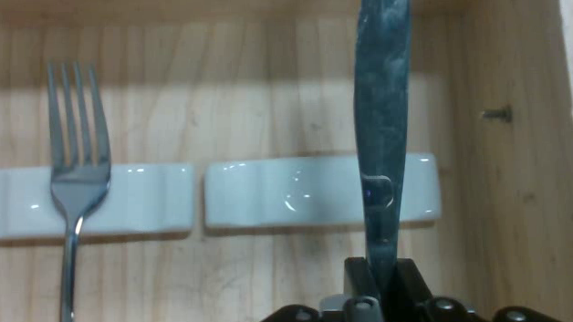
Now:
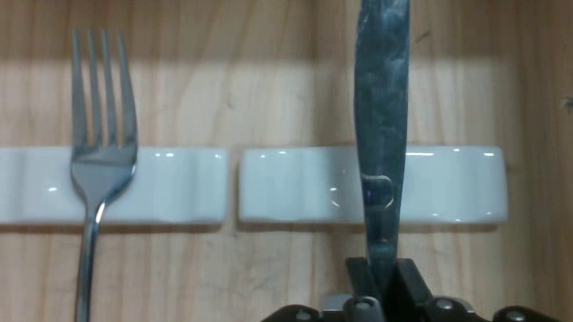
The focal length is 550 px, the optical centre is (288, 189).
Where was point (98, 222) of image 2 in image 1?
[77, 234]
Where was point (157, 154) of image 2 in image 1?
[129, 170]
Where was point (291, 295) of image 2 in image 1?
[255, 292]
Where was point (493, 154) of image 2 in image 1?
[428, 160]
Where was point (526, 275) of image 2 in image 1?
[461, 264]
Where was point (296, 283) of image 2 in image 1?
[259, 281]
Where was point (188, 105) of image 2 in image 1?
[156, 125]
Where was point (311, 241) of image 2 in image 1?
[272, 243]
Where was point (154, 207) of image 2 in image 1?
[128, 219]
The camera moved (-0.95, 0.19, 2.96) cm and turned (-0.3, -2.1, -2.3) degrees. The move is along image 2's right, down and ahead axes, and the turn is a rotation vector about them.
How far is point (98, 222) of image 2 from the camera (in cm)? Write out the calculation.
Same point in image 1: (77, 234)
Lens distortion: small
Corrected for the turn = (77, 234) rotated by (0.3, 2.1, 2.3) degrees = (98, 223)
Parallax in y = 223 - 222 = 1 px, too small to triangulate
Depth: about 24.2 cm
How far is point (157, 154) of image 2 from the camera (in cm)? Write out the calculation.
Same point in image 1: (129, 170)
Lens distortion: small
Corrected for the turn = (129, 170) rotated by (0.3, 2.1, 2.3) degrees = (152, 161)
Parallax in y = 161 - 154 = 7 px, too small to triangulate
Depth: about 24.6 cm
